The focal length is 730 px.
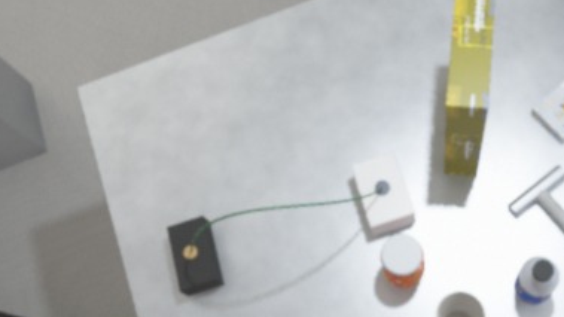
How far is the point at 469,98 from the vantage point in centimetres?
94.0

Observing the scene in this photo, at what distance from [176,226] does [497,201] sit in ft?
1.721

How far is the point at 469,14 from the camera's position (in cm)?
98.3

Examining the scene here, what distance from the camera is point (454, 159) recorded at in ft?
3.709

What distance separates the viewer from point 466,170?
116.7cm

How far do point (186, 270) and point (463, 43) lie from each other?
1.834ft

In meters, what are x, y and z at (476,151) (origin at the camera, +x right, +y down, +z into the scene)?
(0.297, -0.011, 1.079)

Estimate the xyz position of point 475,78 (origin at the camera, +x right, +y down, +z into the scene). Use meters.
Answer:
(0.259, -0.108, 0.948)

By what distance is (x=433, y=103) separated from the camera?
1251mm

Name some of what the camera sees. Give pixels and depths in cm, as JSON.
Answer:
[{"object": "box", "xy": [469, 73], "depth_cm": 95.2}]

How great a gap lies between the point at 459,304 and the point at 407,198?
7.16 inches

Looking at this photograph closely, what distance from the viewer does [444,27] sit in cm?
129.8

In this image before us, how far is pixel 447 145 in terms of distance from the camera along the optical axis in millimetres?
1076

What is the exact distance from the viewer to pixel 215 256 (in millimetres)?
1208
